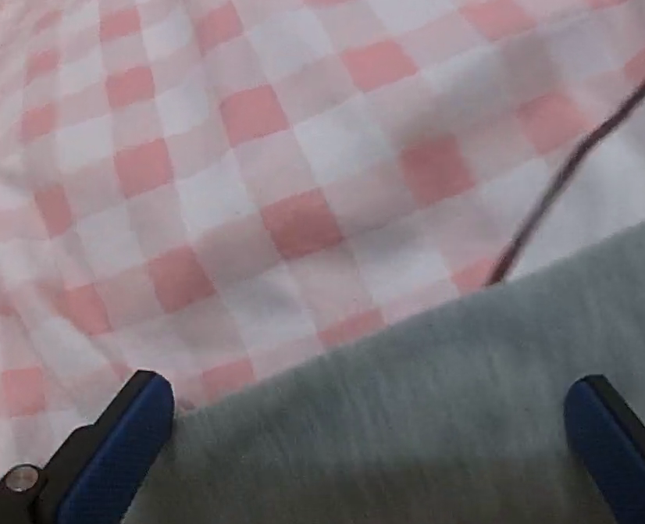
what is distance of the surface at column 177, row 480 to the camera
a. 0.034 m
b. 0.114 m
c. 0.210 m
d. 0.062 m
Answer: b
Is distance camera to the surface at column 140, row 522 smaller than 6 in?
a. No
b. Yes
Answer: b
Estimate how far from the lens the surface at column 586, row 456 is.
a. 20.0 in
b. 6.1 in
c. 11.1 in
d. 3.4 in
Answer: d
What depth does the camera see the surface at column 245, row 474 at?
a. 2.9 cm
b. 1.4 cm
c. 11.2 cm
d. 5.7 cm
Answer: c
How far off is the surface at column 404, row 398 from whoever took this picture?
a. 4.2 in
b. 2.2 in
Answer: a
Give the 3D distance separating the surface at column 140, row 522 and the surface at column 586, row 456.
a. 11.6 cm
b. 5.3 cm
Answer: a
